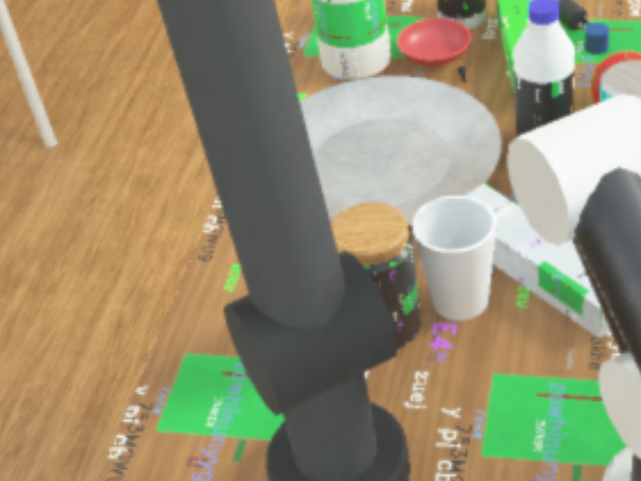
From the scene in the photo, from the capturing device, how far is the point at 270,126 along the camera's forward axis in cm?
72.8

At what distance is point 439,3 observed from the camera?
142.7 cm

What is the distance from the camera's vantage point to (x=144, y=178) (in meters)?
2.78

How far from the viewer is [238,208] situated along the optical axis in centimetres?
76.3

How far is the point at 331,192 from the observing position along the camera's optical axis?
1.23m

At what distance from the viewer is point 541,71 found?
1149 mm

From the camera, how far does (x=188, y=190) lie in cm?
272.5

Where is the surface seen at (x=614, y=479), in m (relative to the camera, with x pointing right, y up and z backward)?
(0.225, -0.184, -0.887)

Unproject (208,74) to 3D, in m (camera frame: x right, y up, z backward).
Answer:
(-0.065, 0.098, -0.705)

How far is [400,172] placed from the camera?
4.074 ft

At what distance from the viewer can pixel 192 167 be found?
278.5 cm

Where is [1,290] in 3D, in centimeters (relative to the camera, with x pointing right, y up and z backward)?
(-66.9, -10.7, -256.2)
